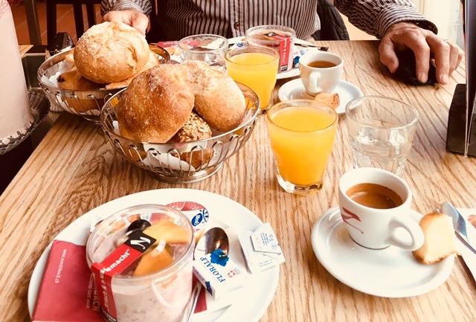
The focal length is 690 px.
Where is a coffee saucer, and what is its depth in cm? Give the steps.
Position in the image: (373, 262)
Edges: (311, 239), (440, 285)
Size in the image = √((440 − 311)² + (285 − 239)²) = 137 px
Actual size ≈ 12.4 cm
Depth = focal length × actual size ÷ size in the image = 690 × 12.4 ÷ 137 = 62.5 cm
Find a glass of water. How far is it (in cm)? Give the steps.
Position in the image: (381, 131)
Edges: (367, 96), (399, 175)
Size in the image = √((399 − 367)² + (175 − 96)²) = 85 px
Actual size ≈ 9.5 cm
Depth = focal length × actual size ÷ size in the image = 690 × 9.5 ÷ 85 = 77.1 cm
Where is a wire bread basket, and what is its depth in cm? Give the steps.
Position in the image: (181, 152)
Edges: (115, 149), (246, 140)
Size in the image = √((246 − 115)² + (149 − 140)²) = 131 px
Actual size ≈ 13.6 cm
Depth = focal length × actual size ÷ size in the image = 690 × 13.6 ÷ 131 = 71.6 cm
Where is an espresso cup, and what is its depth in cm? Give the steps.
Position in the image: (378, 210)
Edges: (346, 172), (413, 250)
Size in the image = √((413 − 346)² + (250 − 172)²) = 103 px
Actual size ≈ 9.4 cm
Depth = focal length × actual size ÷ size in the image = 690 × 9.4 ÷ 103 = 63.0 cm
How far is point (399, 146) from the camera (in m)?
0.751
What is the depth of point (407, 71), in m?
0.956
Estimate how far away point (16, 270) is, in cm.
63.8
